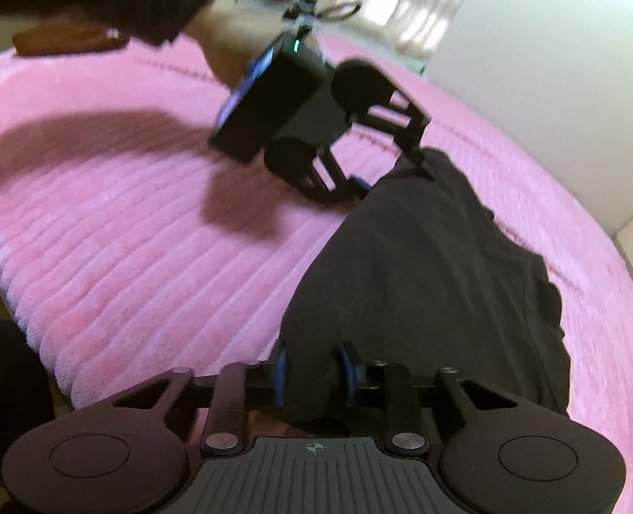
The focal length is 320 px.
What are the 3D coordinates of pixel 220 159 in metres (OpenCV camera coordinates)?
(-0.086, -0.088, 0.264)

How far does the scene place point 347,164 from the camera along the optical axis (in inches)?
12.99

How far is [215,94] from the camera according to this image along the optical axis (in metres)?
0.354

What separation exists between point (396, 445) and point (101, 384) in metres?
0.137

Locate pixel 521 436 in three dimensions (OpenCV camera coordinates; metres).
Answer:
(0.045, 0.038, 0.050)

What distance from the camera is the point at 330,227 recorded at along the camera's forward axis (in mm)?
249

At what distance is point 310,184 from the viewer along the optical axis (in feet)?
0.857

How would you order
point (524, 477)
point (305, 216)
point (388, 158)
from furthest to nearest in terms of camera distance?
point (388, 158), point (305, 216), point (524, 477)

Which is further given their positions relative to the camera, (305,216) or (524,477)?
(305,216)

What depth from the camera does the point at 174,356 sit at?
0.142 meters

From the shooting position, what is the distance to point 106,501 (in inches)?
1.23

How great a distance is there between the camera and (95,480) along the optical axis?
0.035 meters

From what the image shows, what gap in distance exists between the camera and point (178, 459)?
0.153ft

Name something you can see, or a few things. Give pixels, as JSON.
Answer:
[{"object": "dark charcoal garment", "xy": [434, 277]}, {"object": "pink ribbed blanket", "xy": [146, 252]}]

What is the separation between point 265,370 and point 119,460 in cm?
5.8

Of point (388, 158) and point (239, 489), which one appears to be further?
point (388, 158)

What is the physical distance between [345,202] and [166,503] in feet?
0.841

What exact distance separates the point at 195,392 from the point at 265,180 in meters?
0.209
